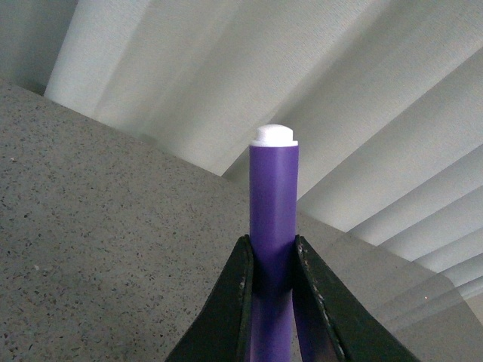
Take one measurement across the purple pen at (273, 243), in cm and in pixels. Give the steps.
Actual size ≈ 1.3 cm
Edge pixels: (251, 243), (293, 243)
Size in pixels = 293 − 251 = 42 px
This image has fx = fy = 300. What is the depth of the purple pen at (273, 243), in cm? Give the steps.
Depth = focal length × actual size / size in pixels = 300 × 1.3 / 42 = 9.3 cm
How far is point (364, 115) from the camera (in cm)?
39.6
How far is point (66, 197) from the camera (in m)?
0.250
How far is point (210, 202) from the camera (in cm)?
37.1
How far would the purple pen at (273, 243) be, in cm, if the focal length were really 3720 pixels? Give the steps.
Depth = focal length × actual size / size in pixels = 3720 × 1.3 / 42 = 115.1 cm
